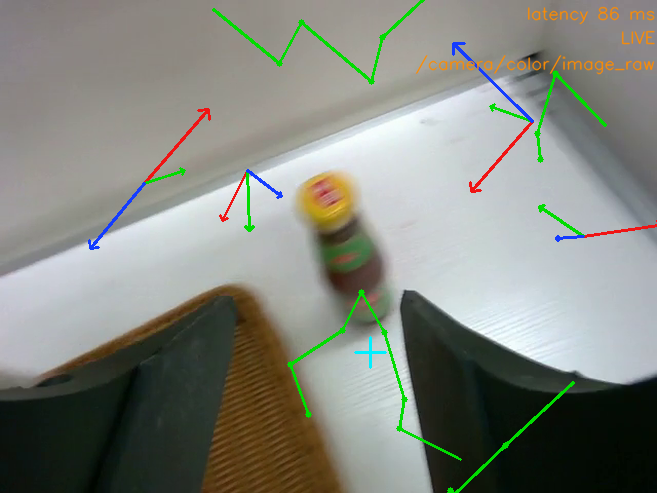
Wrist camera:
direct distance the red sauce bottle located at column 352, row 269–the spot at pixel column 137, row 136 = 30.8 cm.
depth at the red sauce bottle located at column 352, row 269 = 27.4 cm.
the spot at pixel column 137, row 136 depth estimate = 43.5 cm.
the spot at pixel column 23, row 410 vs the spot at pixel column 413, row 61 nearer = The spot at pixel column 23, row 410.
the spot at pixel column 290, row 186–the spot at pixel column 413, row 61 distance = 20.2 cm.
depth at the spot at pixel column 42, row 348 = 44.4 cm.
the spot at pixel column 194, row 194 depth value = 49.9 cm.
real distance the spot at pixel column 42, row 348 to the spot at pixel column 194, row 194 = 24.1 cm.
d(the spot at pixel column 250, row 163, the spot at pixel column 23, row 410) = 47.6 cm.
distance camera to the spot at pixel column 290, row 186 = 47.3 cm.
